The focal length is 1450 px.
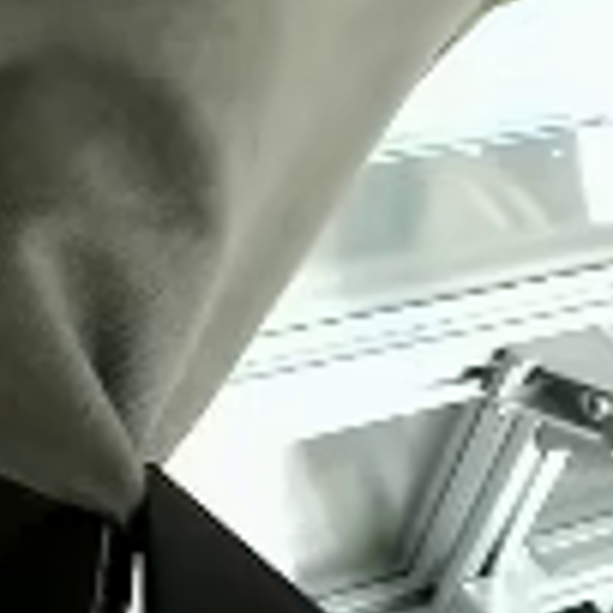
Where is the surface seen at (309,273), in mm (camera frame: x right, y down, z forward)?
(1, -8, 336)

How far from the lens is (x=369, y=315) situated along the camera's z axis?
356 mm

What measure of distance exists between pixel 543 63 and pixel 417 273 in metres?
0.06

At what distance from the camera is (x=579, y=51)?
0.33 m

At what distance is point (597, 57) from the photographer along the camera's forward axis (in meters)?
0.34

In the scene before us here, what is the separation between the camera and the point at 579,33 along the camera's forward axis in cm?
33.0

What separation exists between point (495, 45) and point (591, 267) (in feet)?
0.30

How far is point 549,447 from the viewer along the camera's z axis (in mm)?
409

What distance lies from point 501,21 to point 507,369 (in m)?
0.10

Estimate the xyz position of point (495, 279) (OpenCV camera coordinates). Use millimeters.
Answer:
(47, -7, 373)

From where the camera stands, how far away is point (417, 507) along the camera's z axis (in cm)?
45.4

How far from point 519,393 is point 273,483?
7.2cm

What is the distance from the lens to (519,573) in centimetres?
47.0

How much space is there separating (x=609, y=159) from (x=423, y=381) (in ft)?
0.23

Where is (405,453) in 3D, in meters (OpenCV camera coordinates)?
(0.029, 0.043, 0.430)

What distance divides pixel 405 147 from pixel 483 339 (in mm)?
70

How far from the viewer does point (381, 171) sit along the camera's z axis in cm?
32.5

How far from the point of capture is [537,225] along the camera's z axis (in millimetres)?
367
